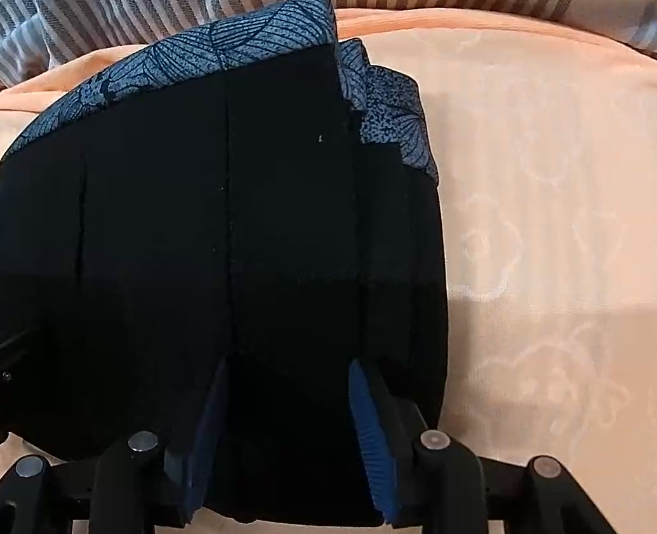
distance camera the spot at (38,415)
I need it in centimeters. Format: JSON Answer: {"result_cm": 14.9}
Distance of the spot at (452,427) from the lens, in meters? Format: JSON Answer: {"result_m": 0.153}
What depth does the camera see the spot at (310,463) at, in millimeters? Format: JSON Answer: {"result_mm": 118}
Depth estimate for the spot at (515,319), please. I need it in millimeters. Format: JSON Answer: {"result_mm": 161}
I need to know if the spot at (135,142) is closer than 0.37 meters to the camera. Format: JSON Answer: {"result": true}
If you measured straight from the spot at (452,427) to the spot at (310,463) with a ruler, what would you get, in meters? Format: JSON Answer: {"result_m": 0.069}
